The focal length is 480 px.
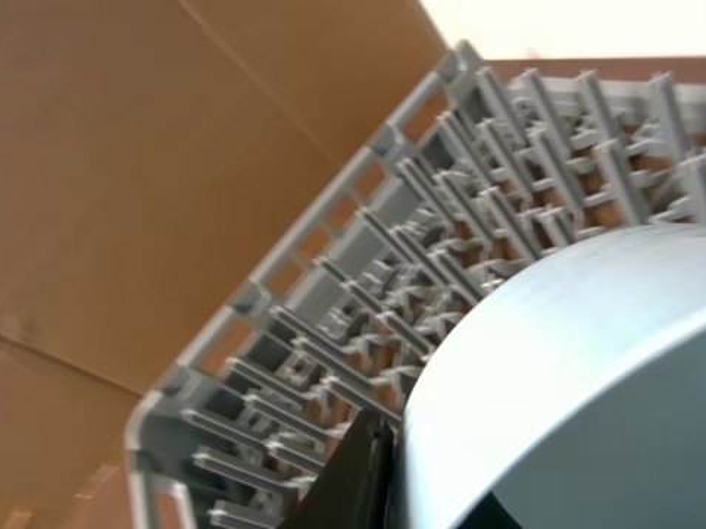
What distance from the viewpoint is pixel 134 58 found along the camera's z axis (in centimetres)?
49.1

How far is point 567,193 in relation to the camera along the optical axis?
1.095 ft

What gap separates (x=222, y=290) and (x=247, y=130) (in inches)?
7.72

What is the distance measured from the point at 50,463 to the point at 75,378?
11.7cm

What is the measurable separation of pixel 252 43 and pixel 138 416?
0.393 metres

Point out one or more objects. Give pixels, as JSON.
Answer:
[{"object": "light blue bowl", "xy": [625, 382]}]

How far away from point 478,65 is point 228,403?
1.272ft

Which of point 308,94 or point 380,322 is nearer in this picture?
point 380,322

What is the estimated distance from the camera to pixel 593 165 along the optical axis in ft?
1.173

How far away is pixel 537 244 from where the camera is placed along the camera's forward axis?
13.32 inches

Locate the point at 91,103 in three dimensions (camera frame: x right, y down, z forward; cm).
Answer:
(-25.5, -15.8, 48.9)

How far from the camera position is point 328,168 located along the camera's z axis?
611mm

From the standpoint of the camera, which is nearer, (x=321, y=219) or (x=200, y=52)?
(x=321, y=219)

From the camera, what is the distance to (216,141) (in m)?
0.547

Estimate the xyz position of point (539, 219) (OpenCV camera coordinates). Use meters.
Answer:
(0.138, -0.033, 0.344)

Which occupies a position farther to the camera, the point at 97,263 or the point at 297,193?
the point at 297,193

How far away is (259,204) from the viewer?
0.591 metres

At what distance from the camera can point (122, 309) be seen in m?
0.565
